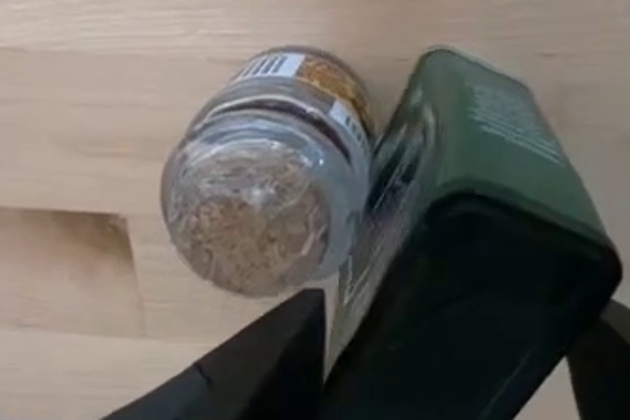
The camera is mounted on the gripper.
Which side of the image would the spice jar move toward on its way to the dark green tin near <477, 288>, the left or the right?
Right.
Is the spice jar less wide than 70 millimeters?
Yep.
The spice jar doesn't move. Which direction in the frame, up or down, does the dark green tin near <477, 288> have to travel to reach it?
Up.
